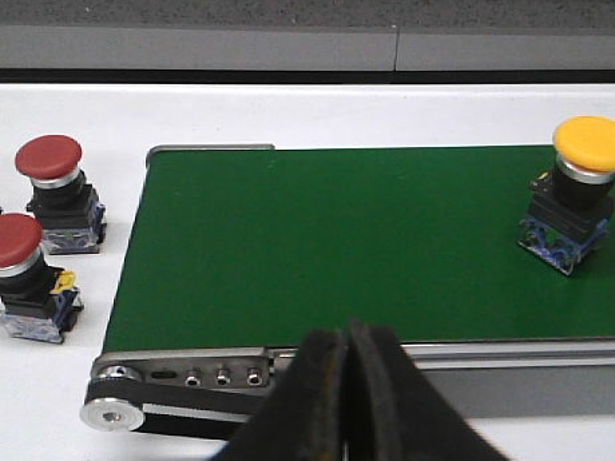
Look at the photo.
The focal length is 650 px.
The z-distance from the camera to the spot at pixel 491,429 is 0.354 m.
Between the spot at pixel 507,19 and the spot at pixel 106,226, the nearer to the camera turns out to be the spot at pixel 106,226.
Relative to the spot at pixel 562,325, the spot at pixel 214,43 is further back by 0.252 m.
From where the picture was taken, the spot at pixel 504,3 is about 0.529 m away.
The spot at pixel 606,210 sits 0.317 m from the camera.
